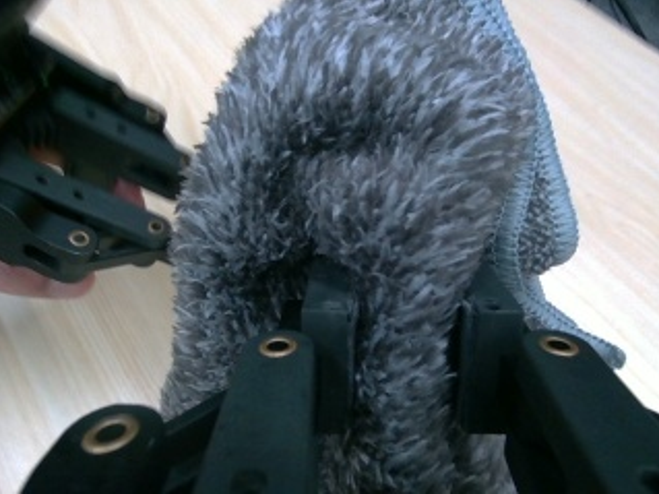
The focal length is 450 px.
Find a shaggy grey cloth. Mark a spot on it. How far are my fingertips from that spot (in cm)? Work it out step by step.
Where the fingertips would meet: at (389, 280), depth ≈ 11.2 cm
Shaggy grey cloth: at (372, 174), depth ≈ 7.9 cm
Ahead = object depth - fingertip depth = 7.9 - 11.2 = -3.3 cm
Right of the fingertips ≈ -0.6 cm
Down from the fingertips ≈ -2.1 cm
Straight-line distance = √(ahead² + right² + down²) = √((-3.3)² + (-0.6)² + (-2.1)²) = 4.0 cm
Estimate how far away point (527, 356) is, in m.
0.068
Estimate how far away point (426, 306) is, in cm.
7.8
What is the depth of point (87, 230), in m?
0.144
